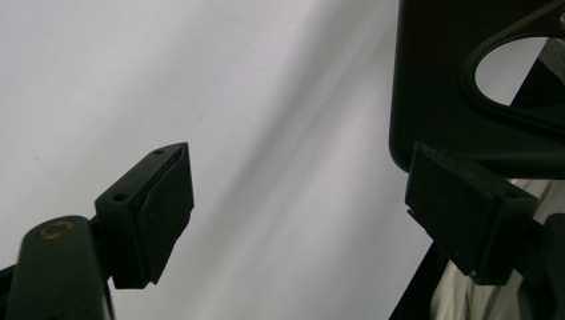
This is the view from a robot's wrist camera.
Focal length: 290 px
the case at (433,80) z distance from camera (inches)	4
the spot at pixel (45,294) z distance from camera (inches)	2
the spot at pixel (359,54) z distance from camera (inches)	9
